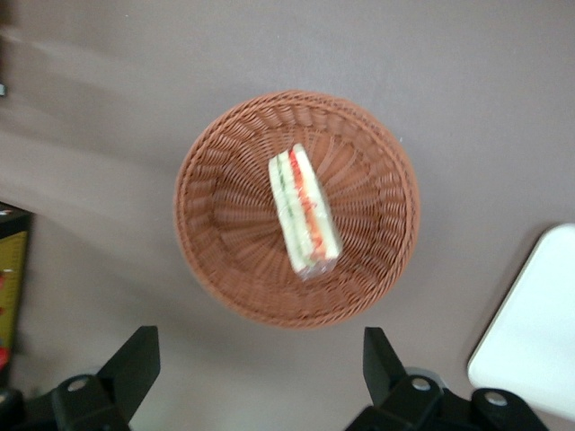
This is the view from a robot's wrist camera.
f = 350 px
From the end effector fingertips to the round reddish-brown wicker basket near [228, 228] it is 32 cm.
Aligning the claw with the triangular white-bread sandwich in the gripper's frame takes 4 cm to the right and 0 cm up.
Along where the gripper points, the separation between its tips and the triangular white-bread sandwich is 19 cm.
